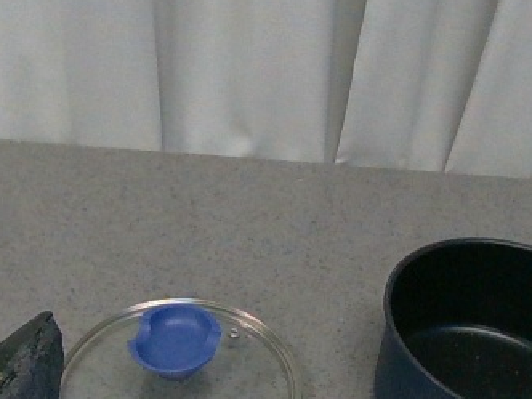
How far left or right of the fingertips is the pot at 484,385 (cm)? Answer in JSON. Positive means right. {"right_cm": 14.8}
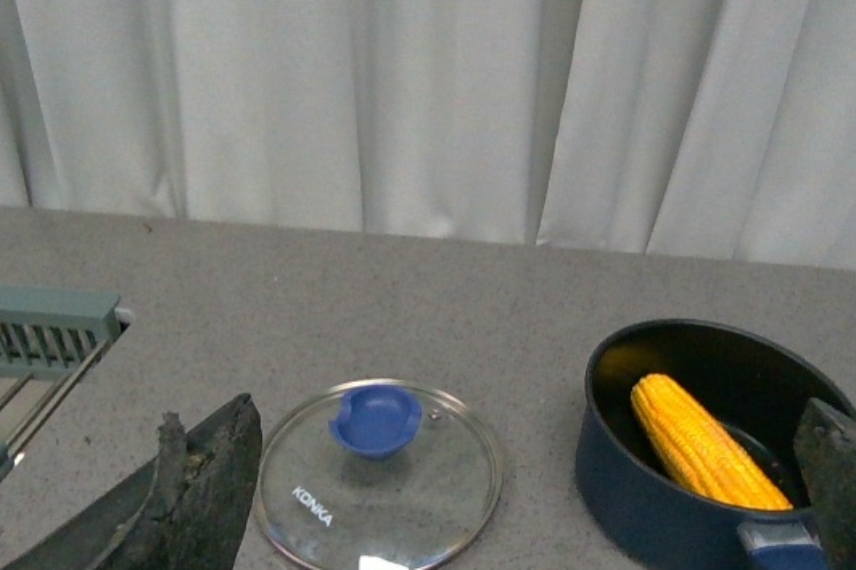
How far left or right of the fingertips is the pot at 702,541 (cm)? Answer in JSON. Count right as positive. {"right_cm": 12.4}
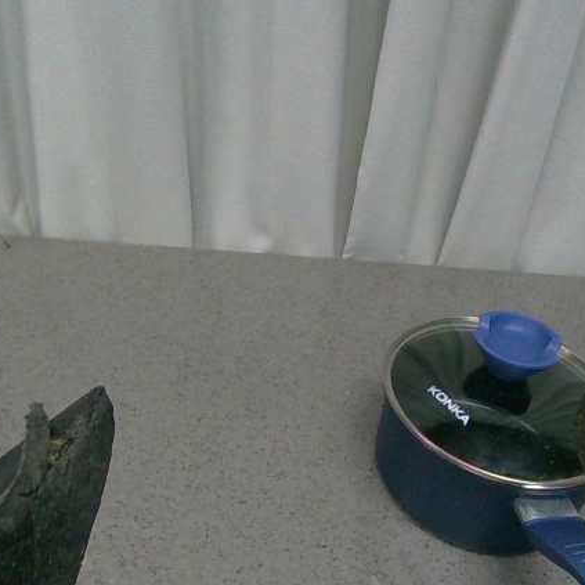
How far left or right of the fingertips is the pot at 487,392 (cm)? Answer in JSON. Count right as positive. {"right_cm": 13.3}
